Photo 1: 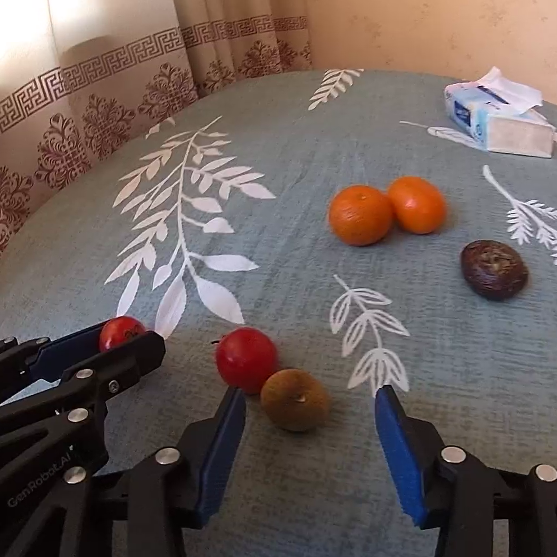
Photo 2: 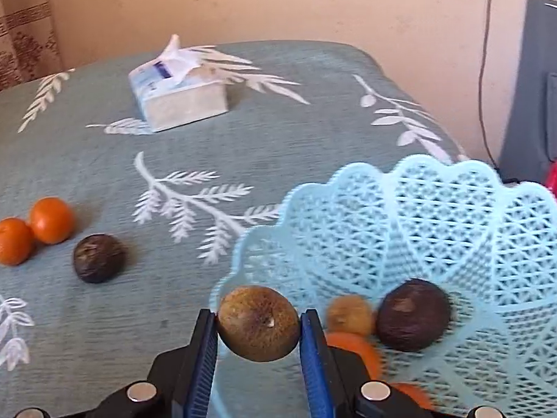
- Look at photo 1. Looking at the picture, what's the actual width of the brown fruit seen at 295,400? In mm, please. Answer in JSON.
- {"estimate_mm": 28}
